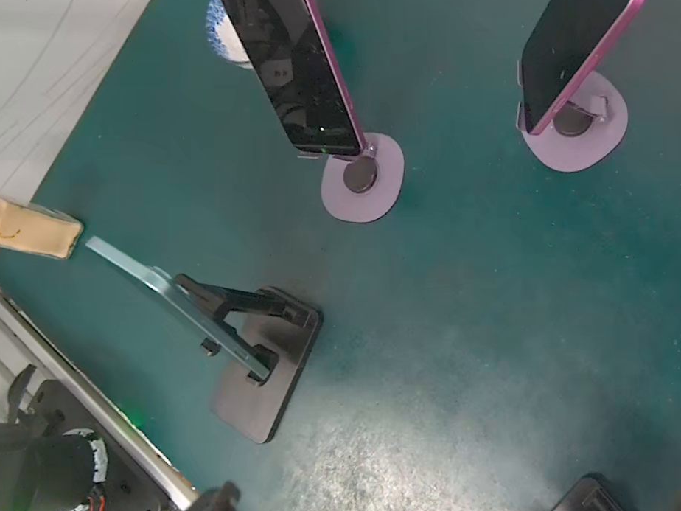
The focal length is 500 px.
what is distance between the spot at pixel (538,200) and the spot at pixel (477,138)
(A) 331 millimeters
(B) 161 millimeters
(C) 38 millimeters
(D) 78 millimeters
D
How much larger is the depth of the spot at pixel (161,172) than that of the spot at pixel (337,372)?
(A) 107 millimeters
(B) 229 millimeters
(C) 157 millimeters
C
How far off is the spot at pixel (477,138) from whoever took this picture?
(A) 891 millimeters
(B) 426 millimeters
B
